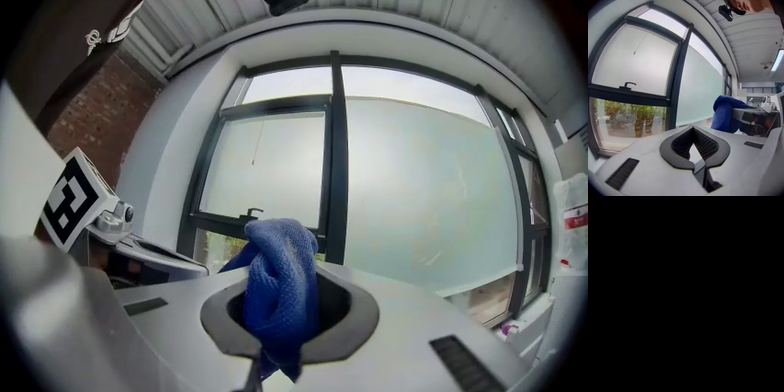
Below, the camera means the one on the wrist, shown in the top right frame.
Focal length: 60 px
the cloth at pixel (724, 113) camera range - 0.13 m
point (736, 80) distance from lens - 2.00 m
camera depth of point (675, 76) - 0.56 m
point-to-point distance point (726, 51)–the cloth at pixel (724, 113) - 2.05 m
more distant: point (656, 92) or point (735, 84) - Point (735, 84)
point (677, 82) camera depth - 0.58 m
lens-to-point (726, 51) distance - 1.17 m
